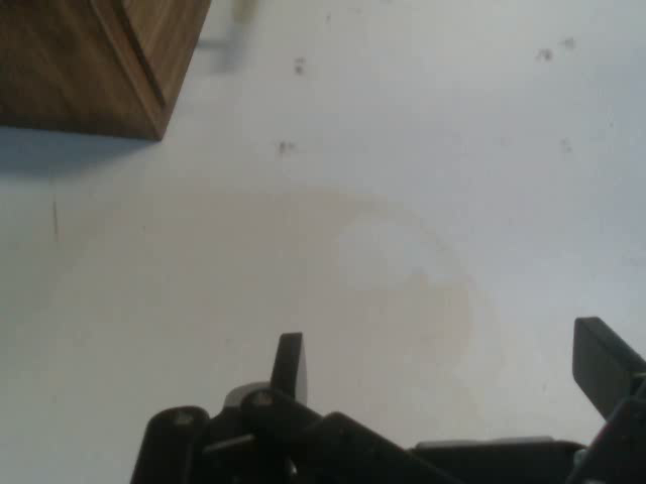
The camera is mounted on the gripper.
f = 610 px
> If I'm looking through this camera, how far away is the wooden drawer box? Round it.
35 centimeters
